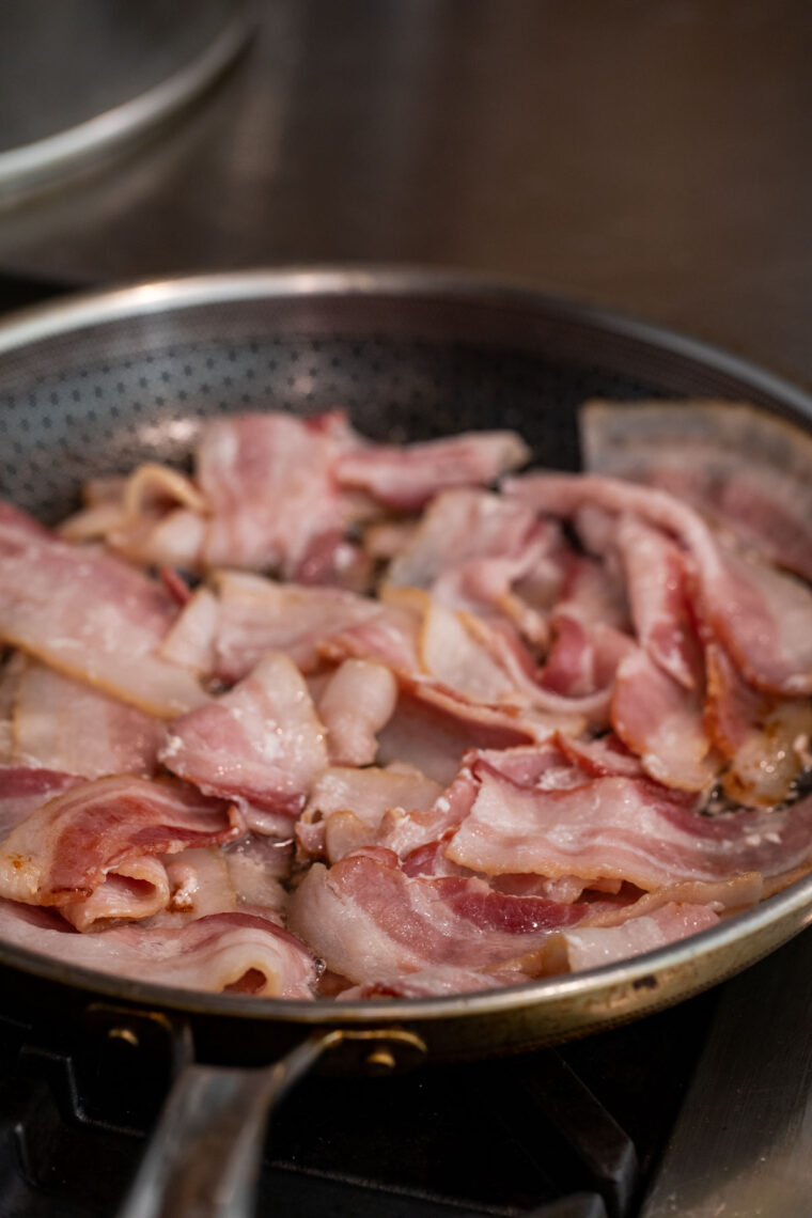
width of the curled bacon piece seen at (253, 740) in scene	2 inches
